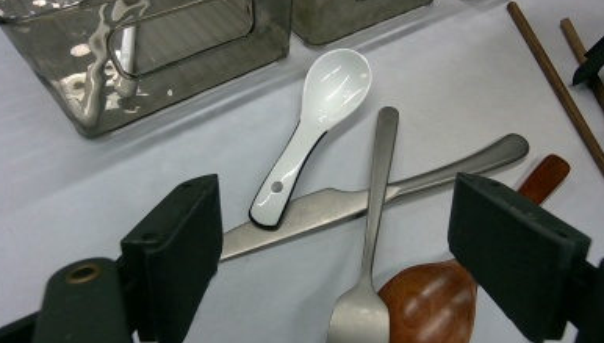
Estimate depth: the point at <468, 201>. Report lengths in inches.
Roughly 3.4 in from the viewpoint.
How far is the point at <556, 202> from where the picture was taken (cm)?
I'd estimate 19.8 cm.
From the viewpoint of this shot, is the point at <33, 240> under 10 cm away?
No.
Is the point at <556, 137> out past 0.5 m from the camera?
No.
